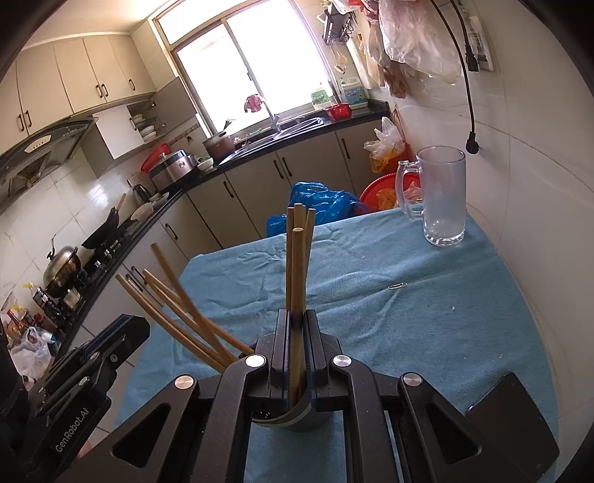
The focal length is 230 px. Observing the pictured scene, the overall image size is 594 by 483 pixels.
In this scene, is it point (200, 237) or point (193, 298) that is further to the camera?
point (200, 237)

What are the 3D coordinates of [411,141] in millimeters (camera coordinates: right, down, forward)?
(554, -536, 864)

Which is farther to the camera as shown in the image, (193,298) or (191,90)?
(191,90)

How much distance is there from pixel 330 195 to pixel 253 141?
126.7 cm

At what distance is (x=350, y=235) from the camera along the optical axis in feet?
1.440

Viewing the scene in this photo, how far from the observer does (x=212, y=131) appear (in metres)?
1.741

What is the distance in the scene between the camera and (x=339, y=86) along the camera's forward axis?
1275mm

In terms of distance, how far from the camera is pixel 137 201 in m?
1.540

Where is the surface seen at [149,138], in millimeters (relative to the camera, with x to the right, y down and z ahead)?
(-1243, -1018, 1492)

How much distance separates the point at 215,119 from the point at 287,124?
2.296ft

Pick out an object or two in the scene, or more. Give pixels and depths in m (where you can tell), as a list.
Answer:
- grey holder (297,420): 0.159 m
- glass mug (441,196)
- paperclip (397,286): 0.309 m
- bench (427,316): 0.255 m

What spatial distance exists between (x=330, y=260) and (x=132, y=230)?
49.76 inches

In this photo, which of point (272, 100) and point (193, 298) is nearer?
point (193, 298)

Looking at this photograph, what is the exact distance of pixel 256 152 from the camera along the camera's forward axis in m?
1.267

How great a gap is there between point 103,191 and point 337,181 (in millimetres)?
1740

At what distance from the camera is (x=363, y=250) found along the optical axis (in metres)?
0.395

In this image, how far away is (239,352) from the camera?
1.065 ft

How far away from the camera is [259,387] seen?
0.233 feet
